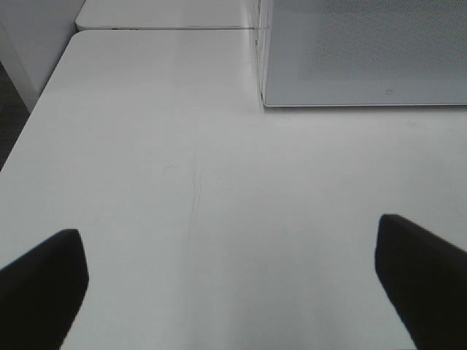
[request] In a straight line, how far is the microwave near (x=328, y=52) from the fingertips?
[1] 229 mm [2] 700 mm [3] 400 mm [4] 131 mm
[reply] [3]
